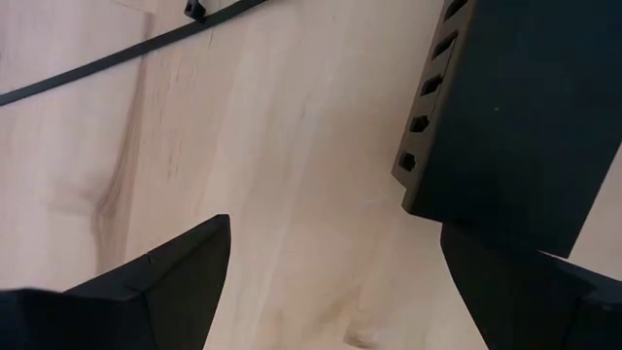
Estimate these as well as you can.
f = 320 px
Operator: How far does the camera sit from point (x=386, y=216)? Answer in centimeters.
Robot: The camera sees point (x=386, y=216) at a depth of 14.7 centimeters.
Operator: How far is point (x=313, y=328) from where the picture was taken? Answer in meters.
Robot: Measured from the camera, point (x=313, y=328) is 0.158 meters away.
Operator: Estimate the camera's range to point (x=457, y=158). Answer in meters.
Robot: Point (x=457, y=158) has a depth from the camera of 0.102 meters.
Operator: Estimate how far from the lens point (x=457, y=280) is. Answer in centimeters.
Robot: Point (x=457, y=280) appears at a camera distance of 9.7 centimeters.
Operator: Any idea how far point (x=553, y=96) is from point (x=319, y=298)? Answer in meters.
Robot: As the crow flies, point (x=553, y=96) to point (x=319, y=298) is 0.126 meters.
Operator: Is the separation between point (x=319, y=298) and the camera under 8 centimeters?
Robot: Nope
